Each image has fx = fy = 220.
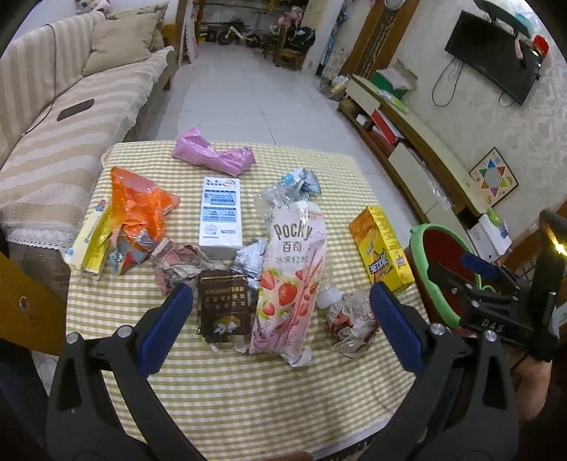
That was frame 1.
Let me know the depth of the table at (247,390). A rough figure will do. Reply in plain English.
From the viewpoint of this photo, the table at (247,390) is 18 cm away.
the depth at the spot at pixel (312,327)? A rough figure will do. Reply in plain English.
The estimated depth of the spot at pixel (312,327) from the camera is 24 cm.
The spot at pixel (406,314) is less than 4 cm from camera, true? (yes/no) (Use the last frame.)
no
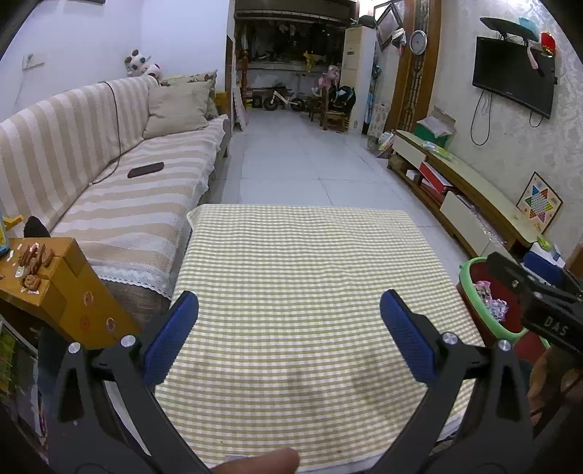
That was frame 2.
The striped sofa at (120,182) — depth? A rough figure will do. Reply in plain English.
The camera is separated from the striped sofa at (120,182) by 70 cm.
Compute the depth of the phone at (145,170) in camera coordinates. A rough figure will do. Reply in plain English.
Measured from the camera, the phone at (145,170) is 77 cm away.
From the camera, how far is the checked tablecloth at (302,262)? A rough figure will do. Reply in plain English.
The range from the camera to the checked tablecloth at (302,262) is 40 cm.
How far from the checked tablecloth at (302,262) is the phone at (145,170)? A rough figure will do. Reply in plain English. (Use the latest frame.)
Between the phone at (145,170) and the checked tablecloth at (302,262), the distance is 79 cm.
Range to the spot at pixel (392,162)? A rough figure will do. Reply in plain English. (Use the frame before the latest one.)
The camera depth at the spot at pixel (392,162) is 131 cm.
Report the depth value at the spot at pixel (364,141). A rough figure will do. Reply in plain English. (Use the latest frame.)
The depth of the spot at pixel (364,141) is 270 cm.
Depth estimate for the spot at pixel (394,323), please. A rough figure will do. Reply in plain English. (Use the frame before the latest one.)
As far as I can tell, the spot at pixel (394,323) is 8 cm from the camera.
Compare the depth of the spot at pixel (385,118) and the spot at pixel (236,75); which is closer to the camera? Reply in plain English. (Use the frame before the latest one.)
Of the spot at pixel (385,118) and the spot at pixel (236,75), nearest the camera position is the spot at pixel (385,118).
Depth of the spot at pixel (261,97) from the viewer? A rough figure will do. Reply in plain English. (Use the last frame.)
Measured from the camera, the spot at pixel (261,97) is 390 cm away.
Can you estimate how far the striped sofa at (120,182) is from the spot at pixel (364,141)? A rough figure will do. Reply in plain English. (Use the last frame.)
The distance of the spot at pixel (364,141) from the striped sofa at (120,182) is about 277 cm.
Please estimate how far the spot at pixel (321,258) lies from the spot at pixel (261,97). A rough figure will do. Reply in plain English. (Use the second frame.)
Measured in 3D, the distance from the spot at pixel (321,258) to the spot at pixel (261,97) is 444 cm.
